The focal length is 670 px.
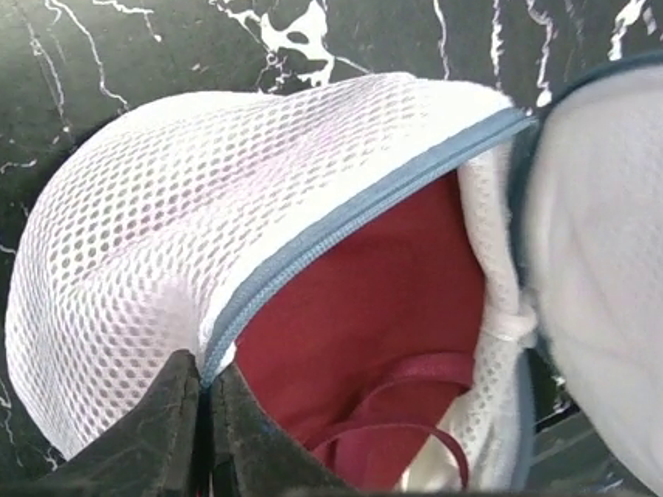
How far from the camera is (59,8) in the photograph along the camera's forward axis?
0.23 m

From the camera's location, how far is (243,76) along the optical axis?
0.26 meters

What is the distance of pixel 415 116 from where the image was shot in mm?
159

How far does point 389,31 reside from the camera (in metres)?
0.29

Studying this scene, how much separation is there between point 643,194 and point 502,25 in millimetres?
156

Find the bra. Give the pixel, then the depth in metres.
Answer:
[391,311], 0.229 metres

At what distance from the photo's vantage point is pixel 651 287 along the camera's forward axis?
18.6 cm

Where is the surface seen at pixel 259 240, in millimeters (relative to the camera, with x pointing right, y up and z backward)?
(-15, 2, -134)

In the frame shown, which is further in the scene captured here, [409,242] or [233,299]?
[409,242]

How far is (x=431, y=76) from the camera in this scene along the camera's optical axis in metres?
0.30

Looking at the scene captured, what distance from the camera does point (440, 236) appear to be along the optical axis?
0.23m

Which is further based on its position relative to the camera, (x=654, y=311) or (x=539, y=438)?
(x=539, y=438)

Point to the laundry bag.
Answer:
[143,219]

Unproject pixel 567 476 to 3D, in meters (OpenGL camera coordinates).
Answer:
(0.139, -0.137, -0.421)

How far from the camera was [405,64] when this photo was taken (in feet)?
0.96

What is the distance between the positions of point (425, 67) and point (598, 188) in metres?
0.13

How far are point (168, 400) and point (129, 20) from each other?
17.5cm

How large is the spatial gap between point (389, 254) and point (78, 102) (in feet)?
0.41
